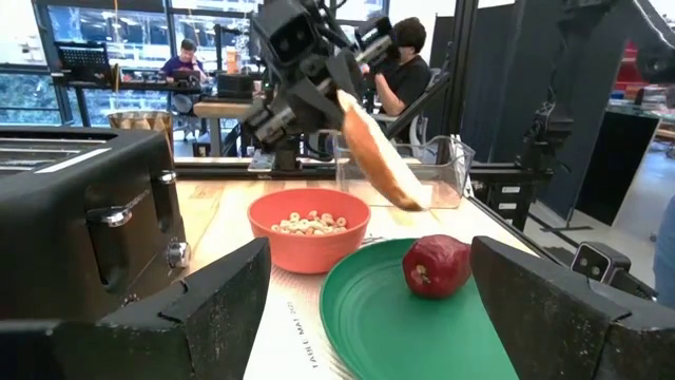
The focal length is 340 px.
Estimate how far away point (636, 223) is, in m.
3.08
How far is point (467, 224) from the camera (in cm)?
59.3
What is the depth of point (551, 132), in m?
0.78
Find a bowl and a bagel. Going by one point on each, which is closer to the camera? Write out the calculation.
Bowl: pixel (308, 254), depth ≈ 36.7 cm
Bagel: pixel (392, 178), depth ≈ 24.6 cm
Comparison: 24.6 < 36.7
Answer: bagel
